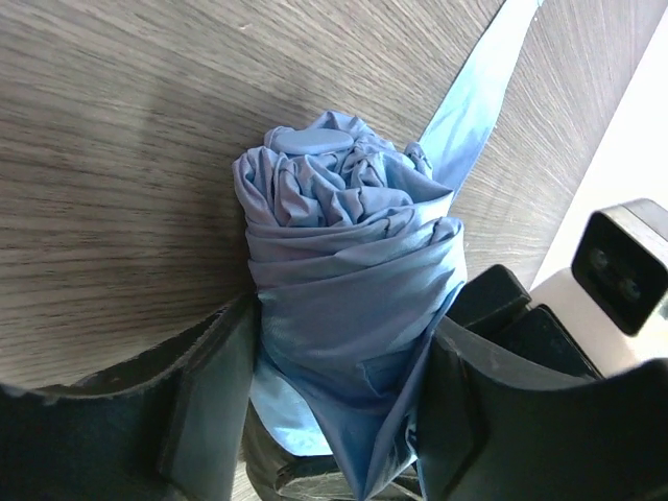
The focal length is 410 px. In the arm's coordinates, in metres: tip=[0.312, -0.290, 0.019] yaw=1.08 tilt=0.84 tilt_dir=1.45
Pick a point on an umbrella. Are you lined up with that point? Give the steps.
Umbrella: pixel (358, 268)
Going straight down, the gripper lands at: (284, 275)
Gap right in the picture ≈ -0.014 m (measured parallel to the ground, though from here the point appears right of the landing spot)
Gap up in the picture ≈ 0.037 m
Picture right, in the arm's axes = (cos(yaw), sin(yaw)) = (cos(1.08), sin(1.08)) = (0.471, 0.882)
Picture up, in the arm's axes = (-sin(yaw), cos(yaw)) = (-0.882, 0.471)
Move = gap right × picture right + gap up × picture up = -0.014 × (0.471, 0.882) + 0.037 × (-0.882, 0.471) = (-0.039, 0.005) m
New position = tip + move = (0.312, -0.290) + (-0.039, 0.005) = (0.273, -0.285) m
Distance to move = √((-0.039)² + 0.005²) = 0.039 m
Lined up (within 0.02 m)? 0.039 ≥ 0.02, so no
